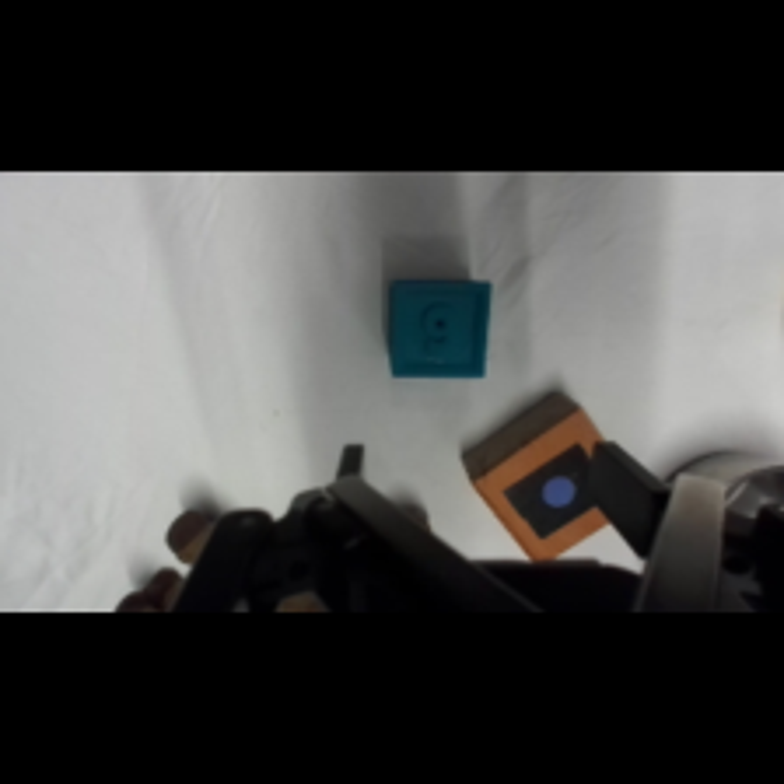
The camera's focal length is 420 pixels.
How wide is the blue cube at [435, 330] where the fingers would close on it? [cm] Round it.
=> Somewhere near 6 centimetres.
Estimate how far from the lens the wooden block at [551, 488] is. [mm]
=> The wooden block at [551, 488] sits about 286 millimetres away.
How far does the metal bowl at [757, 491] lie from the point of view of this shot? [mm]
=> The camera is 322 millimetres from the metal bowl at [757, 491].
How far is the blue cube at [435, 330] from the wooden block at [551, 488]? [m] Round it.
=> approx 0.14 metres
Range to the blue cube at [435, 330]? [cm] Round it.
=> 25 centimetres or so.
